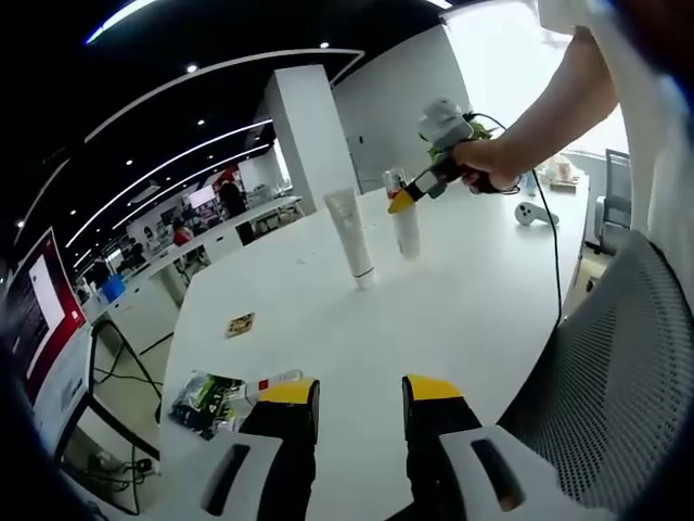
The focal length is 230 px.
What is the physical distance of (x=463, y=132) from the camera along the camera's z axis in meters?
0.25

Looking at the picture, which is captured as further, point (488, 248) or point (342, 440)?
point (488, 248)

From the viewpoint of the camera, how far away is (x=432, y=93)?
6.643 feet

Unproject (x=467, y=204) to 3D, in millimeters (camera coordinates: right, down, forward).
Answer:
(410, -254, 750)

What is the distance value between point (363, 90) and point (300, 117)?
1.26 m

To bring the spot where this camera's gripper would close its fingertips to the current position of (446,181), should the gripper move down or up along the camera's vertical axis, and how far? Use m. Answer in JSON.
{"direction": "up", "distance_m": 0.183}

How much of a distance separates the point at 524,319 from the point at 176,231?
540.2 centimetres

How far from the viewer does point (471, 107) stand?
5.847ft

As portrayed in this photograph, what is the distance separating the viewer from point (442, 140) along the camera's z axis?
26.5 centimetres

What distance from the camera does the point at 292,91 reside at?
86.40 inches

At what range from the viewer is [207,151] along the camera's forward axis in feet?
13.46

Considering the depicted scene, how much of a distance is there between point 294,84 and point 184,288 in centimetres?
335.6

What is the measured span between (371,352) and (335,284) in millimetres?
213

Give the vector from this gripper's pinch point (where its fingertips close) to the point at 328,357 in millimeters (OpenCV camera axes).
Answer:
(-38, 68, 181)

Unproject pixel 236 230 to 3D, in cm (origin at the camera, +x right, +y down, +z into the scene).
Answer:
(-131.4, -46.6, 223.0)

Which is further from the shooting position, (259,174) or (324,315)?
(259,174)

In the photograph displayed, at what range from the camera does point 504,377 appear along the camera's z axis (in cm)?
20.0

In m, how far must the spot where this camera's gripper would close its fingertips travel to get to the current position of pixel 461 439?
0.08

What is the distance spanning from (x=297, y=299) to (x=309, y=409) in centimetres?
39.9

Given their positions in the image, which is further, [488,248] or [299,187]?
[299,187]

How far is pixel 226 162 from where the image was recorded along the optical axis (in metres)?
4.54

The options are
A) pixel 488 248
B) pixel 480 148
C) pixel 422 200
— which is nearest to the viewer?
pixel 480 148

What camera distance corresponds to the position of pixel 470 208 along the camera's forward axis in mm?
705

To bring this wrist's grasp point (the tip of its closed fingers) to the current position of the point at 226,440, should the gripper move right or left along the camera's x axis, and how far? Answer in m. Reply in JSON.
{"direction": "left", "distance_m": 0.042}

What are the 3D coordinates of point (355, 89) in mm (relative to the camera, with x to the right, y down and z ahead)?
(-33, -3019, 2871)

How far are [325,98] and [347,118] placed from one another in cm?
99.3

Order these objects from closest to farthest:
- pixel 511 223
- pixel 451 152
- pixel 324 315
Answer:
pixel 451 152 → pixel 324 315 → pixel 511 223
